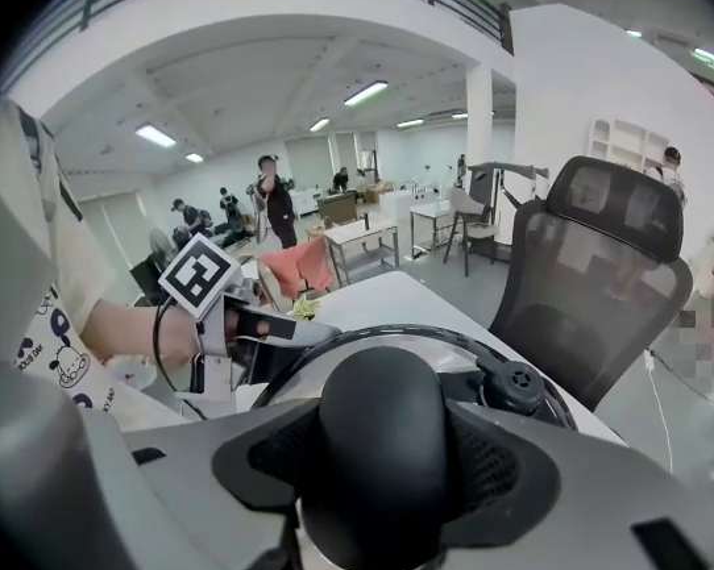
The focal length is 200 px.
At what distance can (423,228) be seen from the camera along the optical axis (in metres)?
3.03

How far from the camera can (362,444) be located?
7.3 cm

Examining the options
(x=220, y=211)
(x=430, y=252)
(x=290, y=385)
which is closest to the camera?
(x=290, y=385)

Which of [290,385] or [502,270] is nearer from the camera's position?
[290,385]

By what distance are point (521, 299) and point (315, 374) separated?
0.63m

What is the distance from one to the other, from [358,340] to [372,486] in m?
0.13

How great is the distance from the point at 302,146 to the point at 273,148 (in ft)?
2.70

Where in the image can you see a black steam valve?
(523, 385)

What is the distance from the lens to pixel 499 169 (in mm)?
1621

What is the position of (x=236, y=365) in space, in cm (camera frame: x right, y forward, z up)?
(-12.0, 17.4, -7.5)

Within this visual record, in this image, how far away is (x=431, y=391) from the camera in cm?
8.8

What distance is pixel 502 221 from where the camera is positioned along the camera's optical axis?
1818mm

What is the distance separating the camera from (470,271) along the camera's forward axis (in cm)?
196.7

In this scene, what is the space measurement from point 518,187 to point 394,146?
5.29 m

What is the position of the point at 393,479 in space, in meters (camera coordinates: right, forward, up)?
(0.013, 0.062, -0.084)

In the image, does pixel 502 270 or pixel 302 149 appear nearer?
pixel 502 270

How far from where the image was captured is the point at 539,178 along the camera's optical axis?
176.5cm

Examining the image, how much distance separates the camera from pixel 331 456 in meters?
0.08
